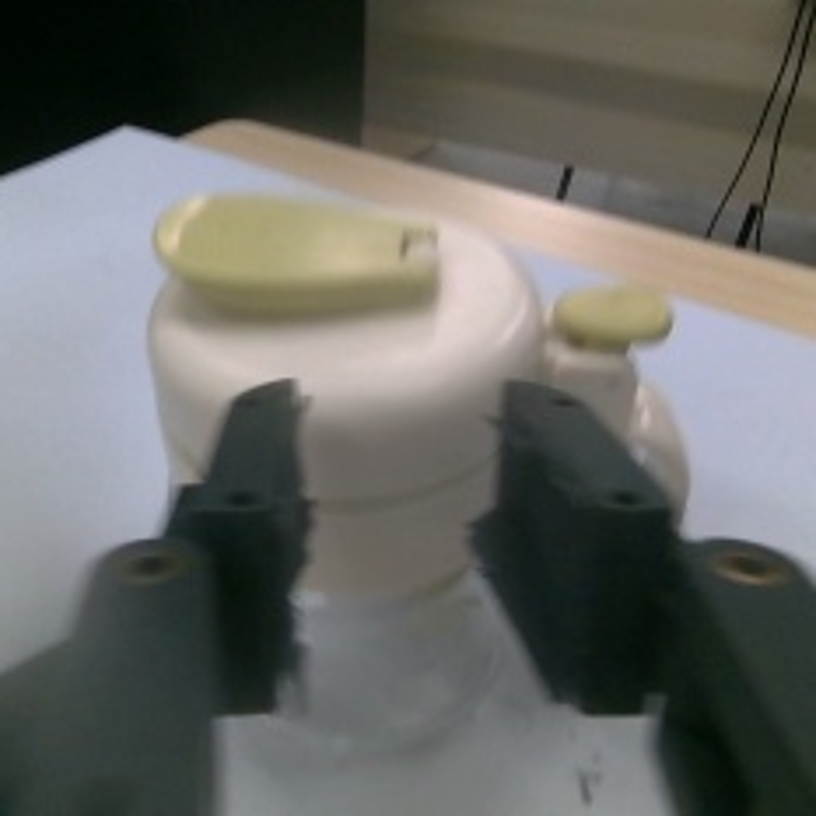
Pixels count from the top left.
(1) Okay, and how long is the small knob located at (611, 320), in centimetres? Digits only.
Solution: 2
